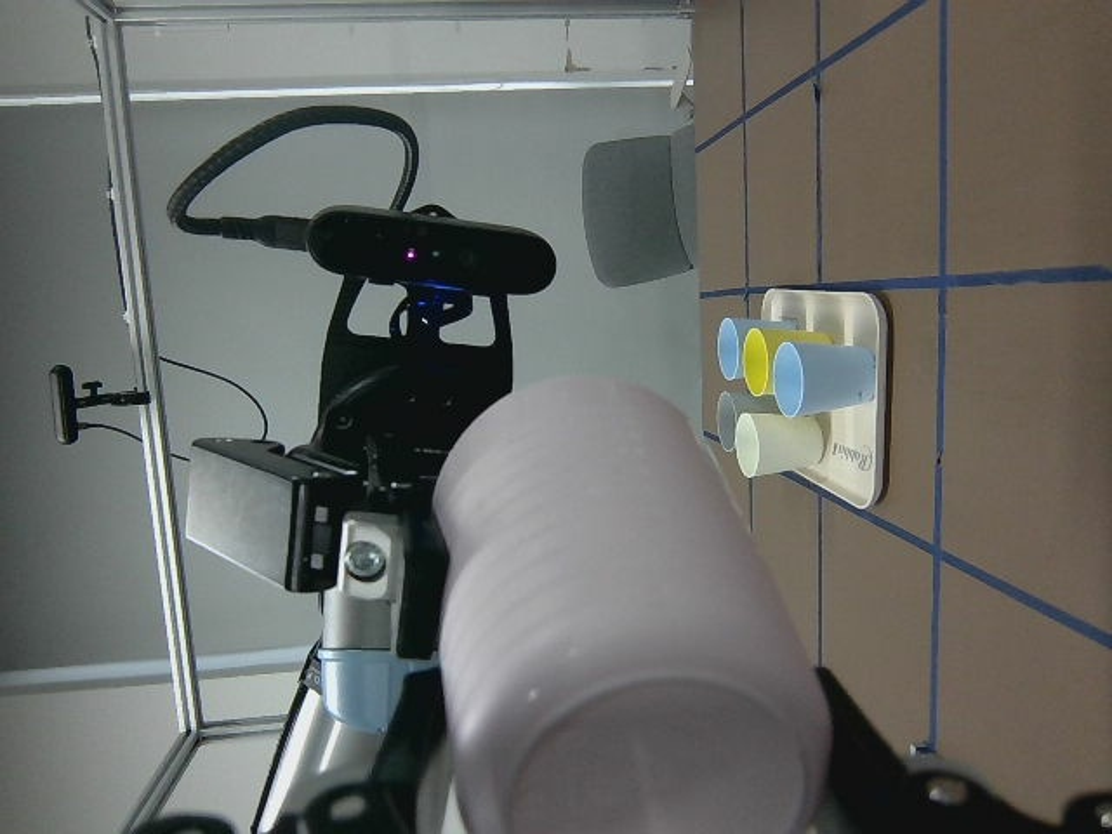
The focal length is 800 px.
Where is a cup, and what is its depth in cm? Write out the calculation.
Position in the image: (820, 377)
Edge pixels: (775, 379), (874, 379)
Apparent size = 874 − 775 = 99 px
Real size ≈ 9.6 cm
Depth = focal length × real size ÷ apparent size = 800 × 9.6 ÷ 99 = 77.6 cm
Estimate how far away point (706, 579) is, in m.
0.117
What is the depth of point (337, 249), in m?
0.271
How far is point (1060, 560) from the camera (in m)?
0.563
